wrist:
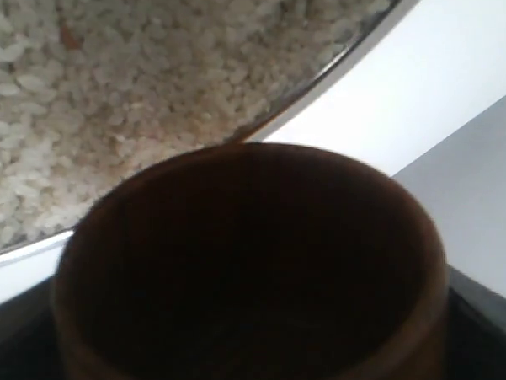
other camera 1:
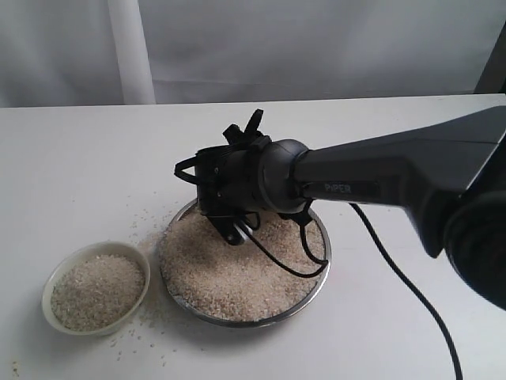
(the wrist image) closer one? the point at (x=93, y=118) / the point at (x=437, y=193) point at (x=93, y=118)
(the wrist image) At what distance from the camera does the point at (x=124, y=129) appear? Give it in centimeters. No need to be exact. 10
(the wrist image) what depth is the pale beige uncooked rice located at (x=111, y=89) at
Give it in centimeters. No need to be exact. 9
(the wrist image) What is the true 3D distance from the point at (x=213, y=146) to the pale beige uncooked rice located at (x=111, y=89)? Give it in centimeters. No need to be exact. 3
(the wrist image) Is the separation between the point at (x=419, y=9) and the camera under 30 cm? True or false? True
